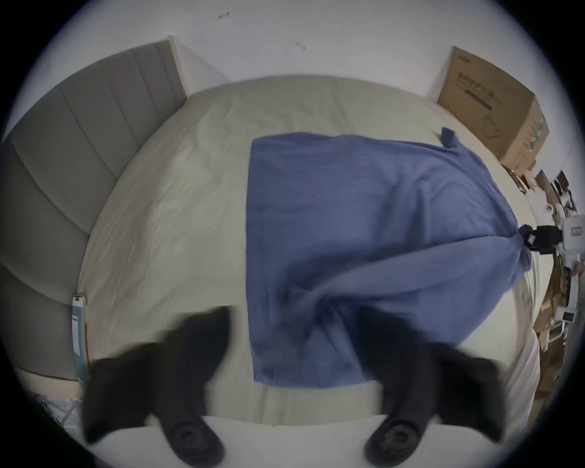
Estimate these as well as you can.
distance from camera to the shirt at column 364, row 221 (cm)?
approx. 19.3 centimetres
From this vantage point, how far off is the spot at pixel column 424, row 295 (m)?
approx. 0.146 metres
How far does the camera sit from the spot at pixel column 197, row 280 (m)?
approx. 0.163 metres
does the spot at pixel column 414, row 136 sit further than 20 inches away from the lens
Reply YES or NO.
NO
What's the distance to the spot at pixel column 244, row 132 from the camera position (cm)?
approx. 29.8 centimetres
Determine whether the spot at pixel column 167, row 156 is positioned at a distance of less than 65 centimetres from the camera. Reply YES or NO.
YES
